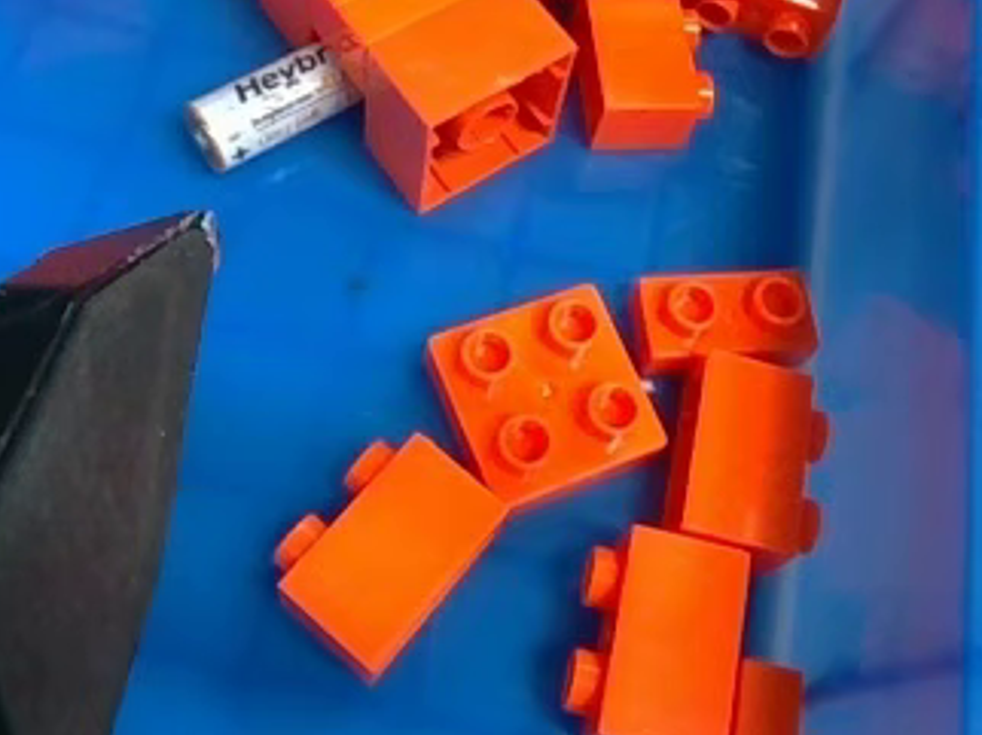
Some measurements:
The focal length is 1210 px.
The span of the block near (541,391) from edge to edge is 29 mm.
